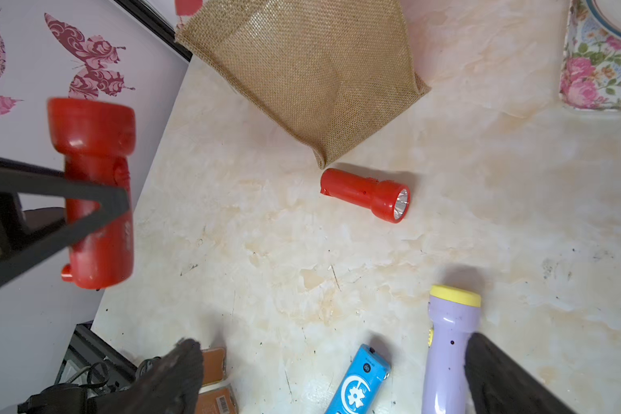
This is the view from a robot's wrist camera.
(1) With the gripper fixed, is moving the lilac flashlight near (454, 305) to the right what it would take to align them? Answer in JSON.
Solution: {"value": false}
(2) What should the robot do to move the lilac flashlight near (454, 305) to where the red flashlight near (384, 196) is? Give the distances along the camera's left/right, up/down and forward/back. Report lengths in millimetres. Count right and up and forward as positive. Answer in JSON.
Solution: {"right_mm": -52, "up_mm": 95, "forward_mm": 67}
